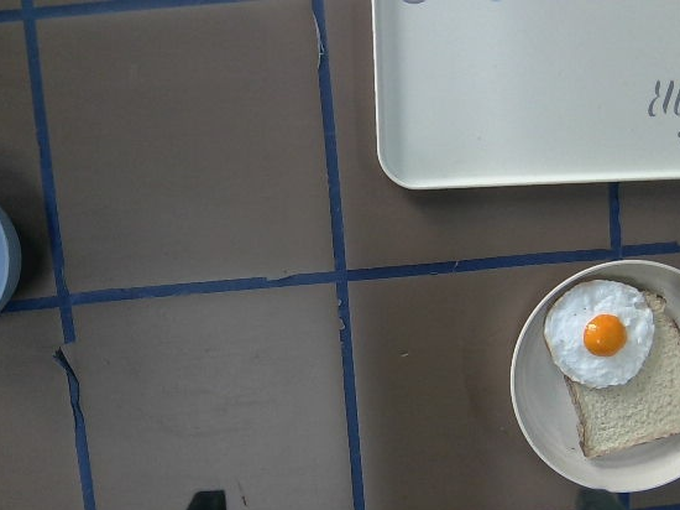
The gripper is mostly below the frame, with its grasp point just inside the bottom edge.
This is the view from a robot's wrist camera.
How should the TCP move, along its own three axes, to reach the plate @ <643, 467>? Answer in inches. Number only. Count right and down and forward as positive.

[9, 5, 13]

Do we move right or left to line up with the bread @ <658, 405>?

right

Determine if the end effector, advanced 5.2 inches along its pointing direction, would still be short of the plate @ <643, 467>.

yes

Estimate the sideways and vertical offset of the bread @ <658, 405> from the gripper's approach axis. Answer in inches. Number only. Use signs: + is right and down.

[10, 3]

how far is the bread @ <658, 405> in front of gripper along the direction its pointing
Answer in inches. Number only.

13

